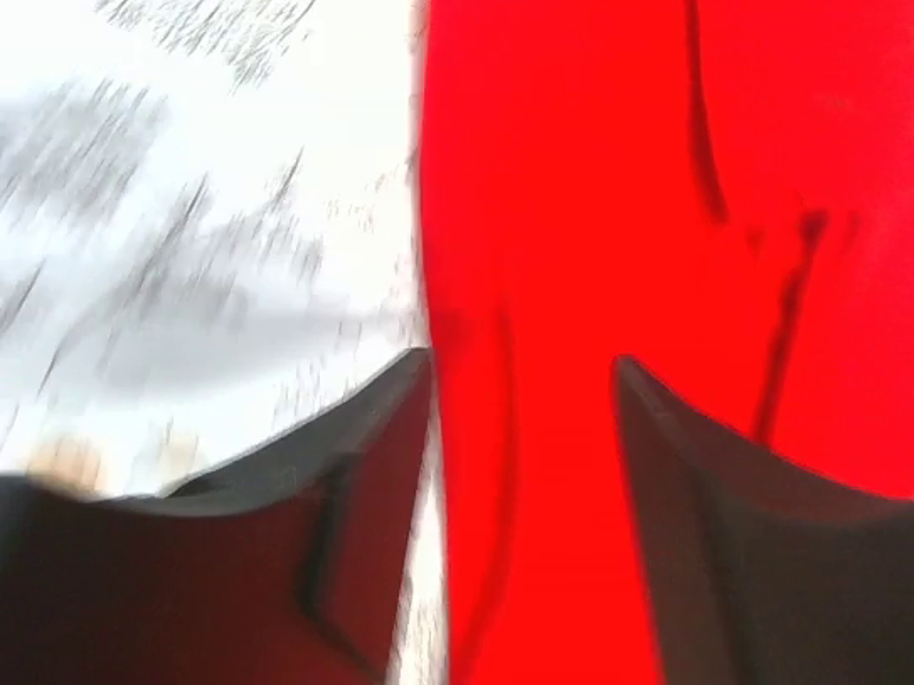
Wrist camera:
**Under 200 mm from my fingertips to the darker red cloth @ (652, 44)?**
yes

